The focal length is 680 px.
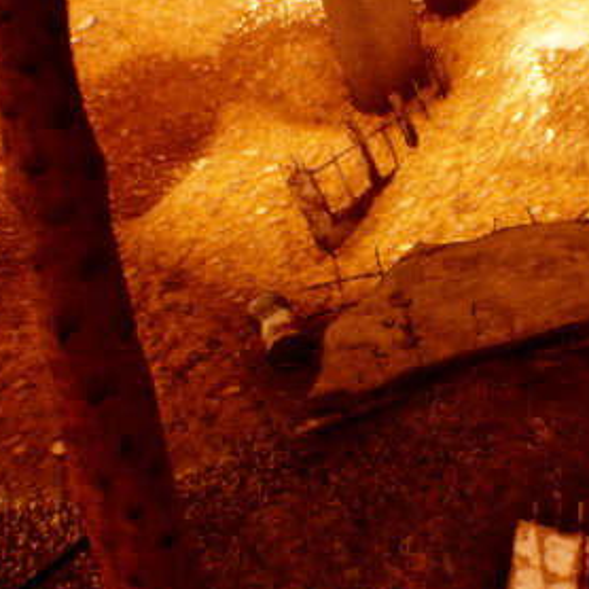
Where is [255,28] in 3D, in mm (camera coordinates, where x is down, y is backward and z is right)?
(-6124, -16060, -768)

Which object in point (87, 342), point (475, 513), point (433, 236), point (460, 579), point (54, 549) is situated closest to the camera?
point (87, 342)

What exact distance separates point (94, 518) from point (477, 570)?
9.25 feet

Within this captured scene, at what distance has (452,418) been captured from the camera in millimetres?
5793

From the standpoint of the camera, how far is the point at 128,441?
3036mm

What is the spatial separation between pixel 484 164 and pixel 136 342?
29.5ft

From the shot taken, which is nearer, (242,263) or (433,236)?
(433,236)

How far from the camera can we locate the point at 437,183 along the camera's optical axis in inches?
433

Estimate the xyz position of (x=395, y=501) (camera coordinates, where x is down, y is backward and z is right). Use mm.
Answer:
(1680, -5428, 845)

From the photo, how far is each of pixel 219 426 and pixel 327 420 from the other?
165cm

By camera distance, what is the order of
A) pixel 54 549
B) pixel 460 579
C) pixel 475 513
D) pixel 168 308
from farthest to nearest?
pixel 168 308, pixel 54 549, pixel 475 513, pixel 460 579

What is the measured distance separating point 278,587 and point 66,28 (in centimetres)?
411

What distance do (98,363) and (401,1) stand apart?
38.1 ft

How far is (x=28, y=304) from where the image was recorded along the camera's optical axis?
11.8m

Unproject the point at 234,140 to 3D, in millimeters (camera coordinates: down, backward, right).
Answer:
(-3248, -14822, -1150)

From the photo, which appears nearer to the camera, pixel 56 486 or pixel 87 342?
pixel 87 342

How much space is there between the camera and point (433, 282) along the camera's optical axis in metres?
7.76

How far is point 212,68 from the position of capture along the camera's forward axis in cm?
1587

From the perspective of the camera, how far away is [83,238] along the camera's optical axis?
3027 mm

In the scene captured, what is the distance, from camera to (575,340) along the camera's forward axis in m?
6.18

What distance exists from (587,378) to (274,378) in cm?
373

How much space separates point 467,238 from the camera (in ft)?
31.1

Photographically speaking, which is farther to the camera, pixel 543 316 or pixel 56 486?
pixel 56 486
